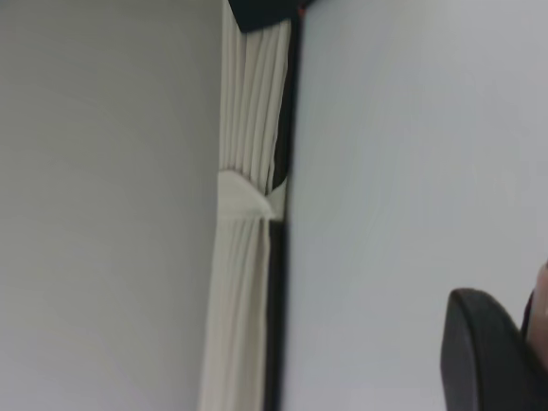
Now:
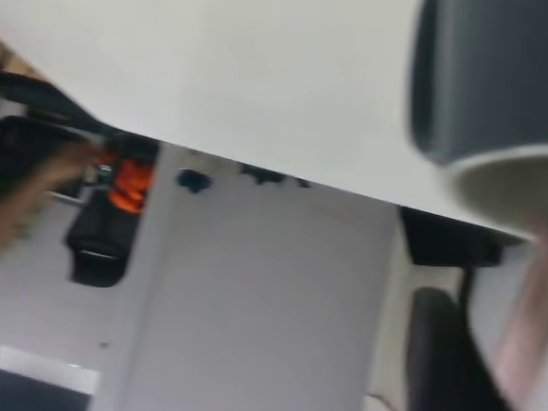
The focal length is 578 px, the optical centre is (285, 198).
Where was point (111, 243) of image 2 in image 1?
out of view
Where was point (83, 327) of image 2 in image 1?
out of view
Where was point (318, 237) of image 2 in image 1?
[143, 31]
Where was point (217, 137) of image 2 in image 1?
out of view
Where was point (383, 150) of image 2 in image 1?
out of view
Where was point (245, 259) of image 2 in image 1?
[68, 66]
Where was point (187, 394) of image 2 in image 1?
[40, 215]
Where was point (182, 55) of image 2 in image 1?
out of view
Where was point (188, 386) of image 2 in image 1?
[39, 208]
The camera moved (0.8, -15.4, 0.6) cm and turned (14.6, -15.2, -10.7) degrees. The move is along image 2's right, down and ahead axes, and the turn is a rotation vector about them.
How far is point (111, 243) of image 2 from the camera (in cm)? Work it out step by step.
Match in image 1: out of view, so can't triangulate
Estimated depth ≈ 272.0 cm
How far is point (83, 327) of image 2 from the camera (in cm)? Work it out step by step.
Match in image 1: out of view, so can't triangulate
Estimated depth ≈ 314.5 cm
